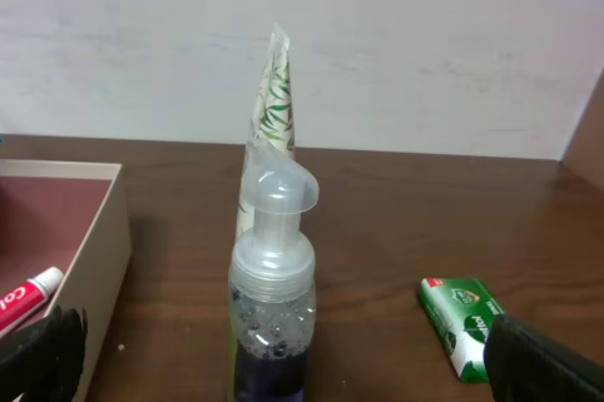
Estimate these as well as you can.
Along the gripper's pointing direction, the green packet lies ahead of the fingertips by 183 mm.
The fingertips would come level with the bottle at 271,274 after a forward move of 80 mm.
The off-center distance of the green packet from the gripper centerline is 138 mm to the right.
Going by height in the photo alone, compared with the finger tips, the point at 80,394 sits lower.
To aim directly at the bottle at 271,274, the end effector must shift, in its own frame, down.
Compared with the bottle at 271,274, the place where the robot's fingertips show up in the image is lower.
